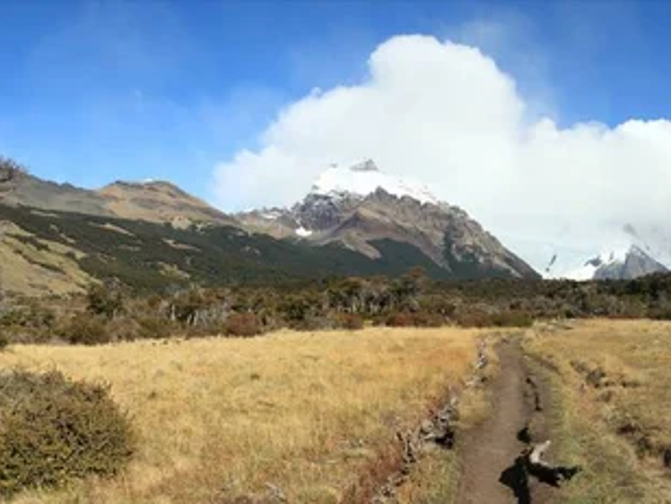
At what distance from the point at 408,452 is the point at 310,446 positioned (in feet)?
8.39

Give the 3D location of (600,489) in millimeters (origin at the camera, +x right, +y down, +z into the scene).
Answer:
(5657, 5073, 14518)

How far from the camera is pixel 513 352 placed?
2038 inches

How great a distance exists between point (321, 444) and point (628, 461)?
25.7 feet

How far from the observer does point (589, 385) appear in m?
30.6

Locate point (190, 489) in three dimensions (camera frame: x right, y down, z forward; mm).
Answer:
(-2890, 4817, 14623)

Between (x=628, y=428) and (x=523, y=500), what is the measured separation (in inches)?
274

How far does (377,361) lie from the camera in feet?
128

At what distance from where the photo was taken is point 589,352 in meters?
45.5

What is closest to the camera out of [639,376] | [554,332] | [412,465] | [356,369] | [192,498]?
[192,498]

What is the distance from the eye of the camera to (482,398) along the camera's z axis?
2828 cm

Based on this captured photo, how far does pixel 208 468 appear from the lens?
16.3 m

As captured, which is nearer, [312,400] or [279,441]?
[279,441]

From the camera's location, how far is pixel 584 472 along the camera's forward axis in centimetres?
1588

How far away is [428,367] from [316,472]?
2049 cm

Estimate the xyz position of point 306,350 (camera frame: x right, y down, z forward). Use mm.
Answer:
(-1845, 6549, 47332)

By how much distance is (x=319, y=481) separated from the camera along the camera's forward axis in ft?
50.4

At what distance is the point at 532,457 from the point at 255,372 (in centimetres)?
1905

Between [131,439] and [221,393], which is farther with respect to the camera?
[221,393]

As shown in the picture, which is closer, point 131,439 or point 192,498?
point 192,498

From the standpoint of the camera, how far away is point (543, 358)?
45.0m

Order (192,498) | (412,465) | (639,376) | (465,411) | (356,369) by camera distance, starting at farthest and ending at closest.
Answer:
(356,369) → (639,376) → (465,411) → (412,465) → (192,498)

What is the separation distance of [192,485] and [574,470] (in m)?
8.46
